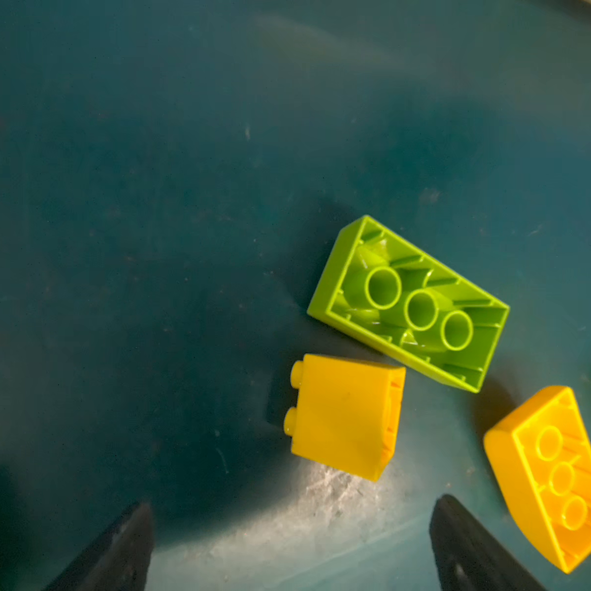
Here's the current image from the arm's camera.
Right or left? Which way must the green brick at <410, 302> be moved for it to appear horizontally centred in the photo? -> left
quick one: in the image, would the green brick at <410, 302> go down or up to get to the yellow brick at <344, 414>? -> down
gripper too close to the yellow brick at <344, 414>. which way should it move sideways, left or right? -> left
If the gripper moves 100 mm straight forward, do its fingertips undershoot the position level with the green brick at <410, 302>? Yes or no? -> no
